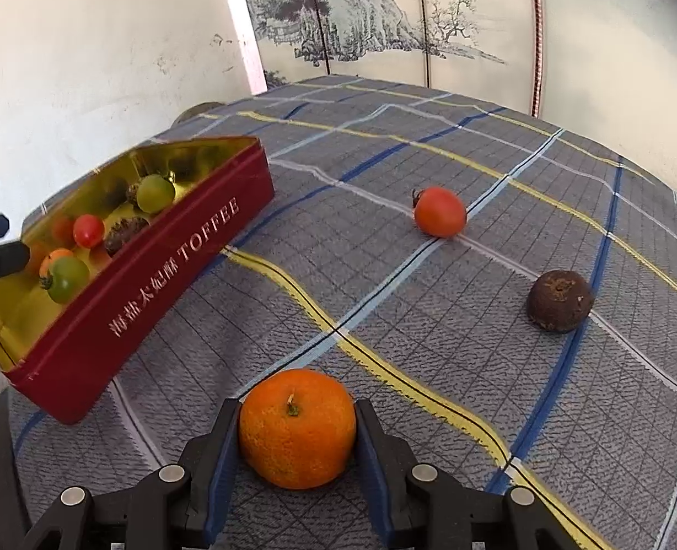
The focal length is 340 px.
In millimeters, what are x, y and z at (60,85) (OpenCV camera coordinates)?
(-1184, -941, 969)

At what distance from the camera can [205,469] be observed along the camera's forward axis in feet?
0.237

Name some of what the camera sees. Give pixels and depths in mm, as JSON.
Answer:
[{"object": "table", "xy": [463, 334], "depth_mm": 156}, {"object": "orange", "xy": [296, 436], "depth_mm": 90}]

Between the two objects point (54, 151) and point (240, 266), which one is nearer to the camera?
point (240, 266)

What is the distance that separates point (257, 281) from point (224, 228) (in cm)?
5.4

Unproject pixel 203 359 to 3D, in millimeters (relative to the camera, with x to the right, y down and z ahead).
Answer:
(-67, 41, 156)

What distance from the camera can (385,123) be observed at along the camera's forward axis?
39.0 cm

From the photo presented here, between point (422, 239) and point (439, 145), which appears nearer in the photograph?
point (422, 239)

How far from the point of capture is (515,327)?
15.7cm

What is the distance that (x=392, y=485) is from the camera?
0.071 m

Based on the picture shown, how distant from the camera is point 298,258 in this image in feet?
0.673

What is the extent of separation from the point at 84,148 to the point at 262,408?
1.743 m

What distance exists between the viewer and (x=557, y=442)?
0.362 feet

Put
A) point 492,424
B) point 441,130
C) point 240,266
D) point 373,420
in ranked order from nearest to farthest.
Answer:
1. point 373,420
2. point 492,424
3. point 240,266
4. point 441,130

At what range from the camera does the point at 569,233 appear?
21.5 centimetres

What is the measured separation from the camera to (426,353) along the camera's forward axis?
0.492 ft

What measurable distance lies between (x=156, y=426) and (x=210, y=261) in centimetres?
11.5

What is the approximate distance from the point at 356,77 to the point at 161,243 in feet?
2.160
